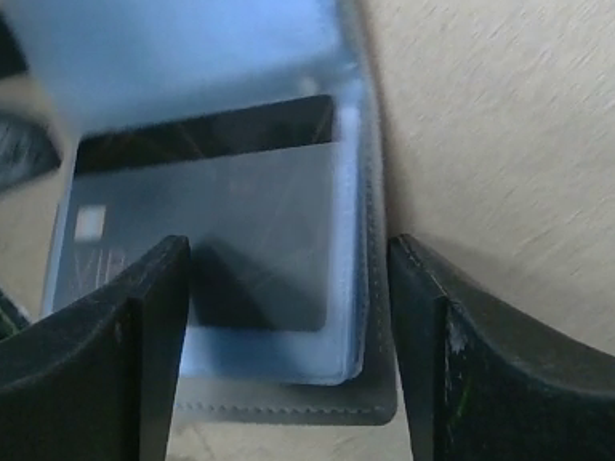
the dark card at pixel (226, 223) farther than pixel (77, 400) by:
7.9 cm
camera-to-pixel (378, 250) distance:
14.3 cm
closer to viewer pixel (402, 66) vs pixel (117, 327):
pixel (117, 327)
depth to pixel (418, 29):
13.6 cm
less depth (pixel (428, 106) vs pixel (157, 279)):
pixel (157, 279)
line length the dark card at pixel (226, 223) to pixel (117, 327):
6.3 cm
